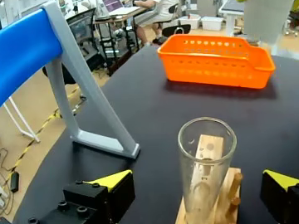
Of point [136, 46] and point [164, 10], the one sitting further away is point [136, 46].
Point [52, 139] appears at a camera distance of 1.58 meters.
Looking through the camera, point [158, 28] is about 2.61 meters away.
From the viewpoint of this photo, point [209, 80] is 0.42 meters away.
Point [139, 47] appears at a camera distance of 2.61 meters.
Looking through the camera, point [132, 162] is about 0.30 meters away.
